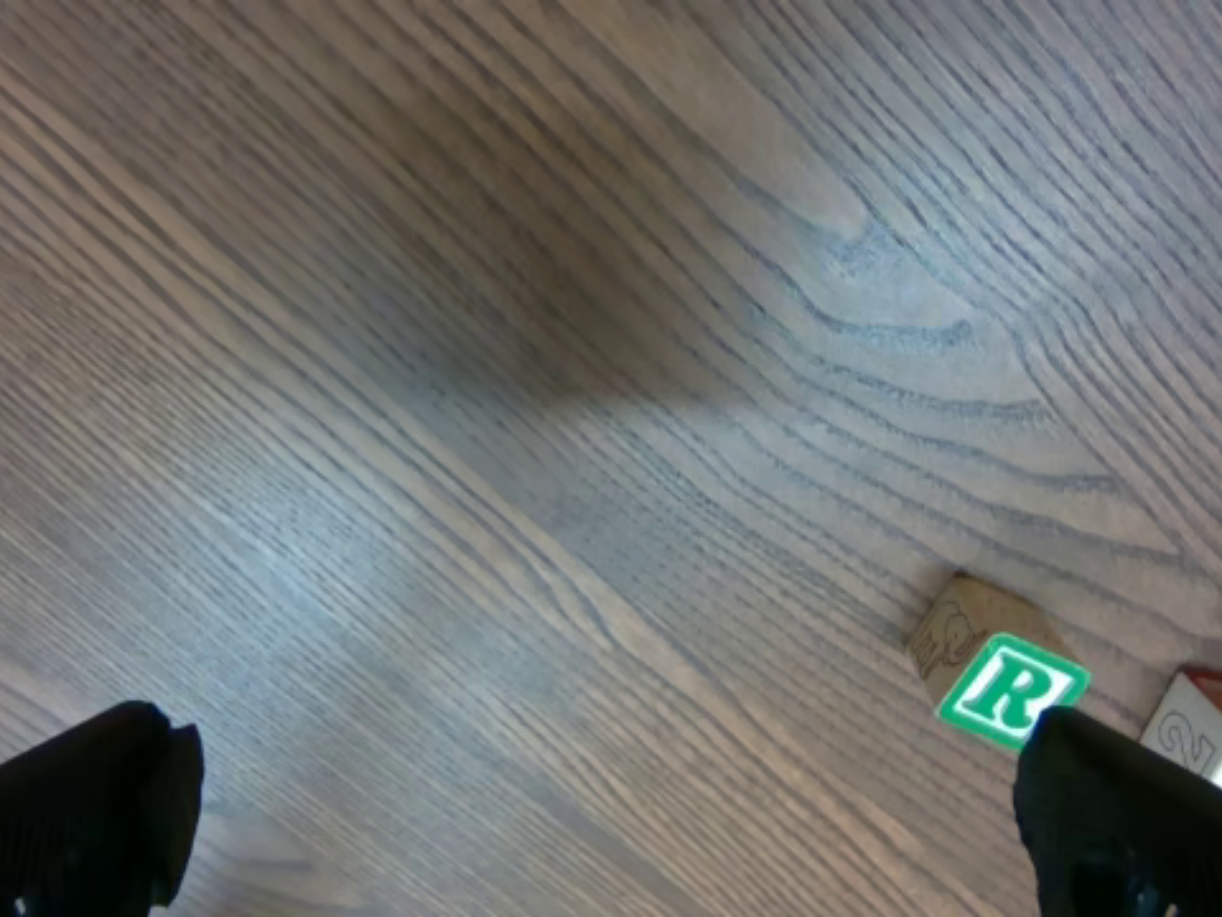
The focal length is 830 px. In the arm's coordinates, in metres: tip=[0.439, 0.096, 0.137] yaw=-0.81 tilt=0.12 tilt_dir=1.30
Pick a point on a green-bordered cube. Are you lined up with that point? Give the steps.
Green-bordered cube: at (996, 666)
Going straight down, the gripper lands at: (606, 406)
Gap right in the image ≈ 0.103 m
Gap up in the image ≈ -0.057 m
Image right, in the arm's axes = (cos(yaw), sin(yaw)) = (cos(-0.81), sin(-0.81)) = (0.689, -0.724)
Image up, in the arm's axes = (-sin(yaw), cos(yaw)) = (0.724, 0.689)
Move = gap right × image right + gap up × image up = 0.103 × (0.689, -0.724) + (-0.057) × (0.724, 0.689) = (0.030, -0.114) m
New position = tip + move = (0.439, 0.096) + (0.030, -0.114) = (0.469, -0.018) m
Distance to move = √(0.030² + (-0.114)²) = 0.118 m
Lined up (within 0.02 m)? 0.118 ≥ 0.02, so no
